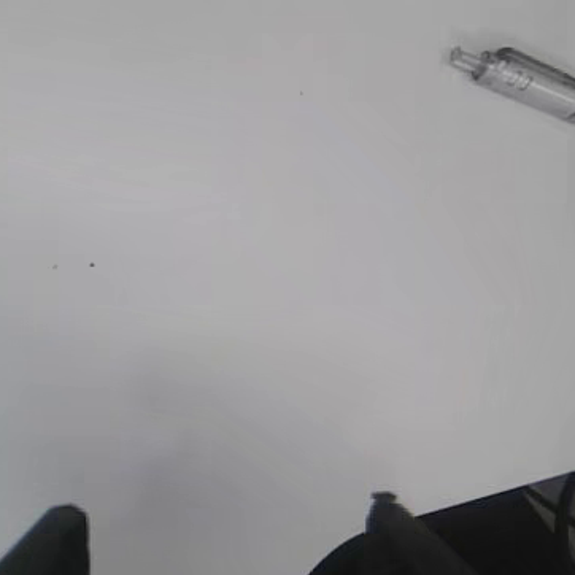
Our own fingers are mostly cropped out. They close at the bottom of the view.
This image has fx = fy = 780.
the grey pen at (517, 75) L/R of the gripper	right
the grey pen at (517, 75) depth from viewpoint (millimetres)	294
TCP vertical move in camera frame for the grey pen at (517, 75)	up
